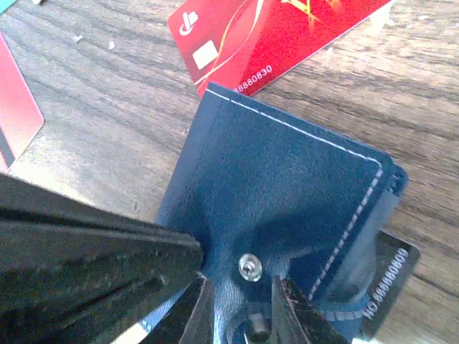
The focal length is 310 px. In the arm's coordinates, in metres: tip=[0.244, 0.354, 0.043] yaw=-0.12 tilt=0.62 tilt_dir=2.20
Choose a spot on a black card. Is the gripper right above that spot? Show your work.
Black card: pixel (389, 287)
Going straight down, the gripper lands at: (254, 288)
Offset right in the image ~ 0.040 m
Offset up in the image ~ 0.001 m
Image right, in the arm's axes = (cos(yaw), sin(yaw)) = (cos(-0.12), sin(-0.12)) = (0.993, -0.120)
Image up, in the arm's axes = (-sin(yaw), cos(yaw)) = (0.120, 0.993)
Move = offset right * image right + offset up * image up = 0.040 * (0.993, -0.120) + 0.001 * (0.120, 0.993) = (0.040, -0.004) m
Goal = tip + move = (0.244, 0.354) + (0.040, -0.004) = (0.284, 0.350) m
Distance to move = sqrt(0.040**2 + (-0.004)**2) = 0.040 m
Lined up (within 0.02 m)? 0.040 >= 0.02, so no
